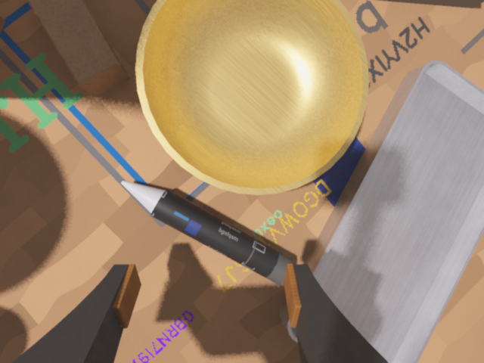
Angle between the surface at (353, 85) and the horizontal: 70 degrees
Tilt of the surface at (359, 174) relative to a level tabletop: 90 degrees
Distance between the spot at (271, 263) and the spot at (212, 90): 9.8 cm
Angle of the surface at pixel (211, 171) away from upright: 24 degrees
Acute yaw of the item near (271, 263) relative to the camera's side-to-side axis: 30 degrees
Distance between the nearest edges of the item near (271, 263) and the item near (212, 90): 2.0 cm
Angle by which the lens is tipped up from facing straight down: 9 degrees
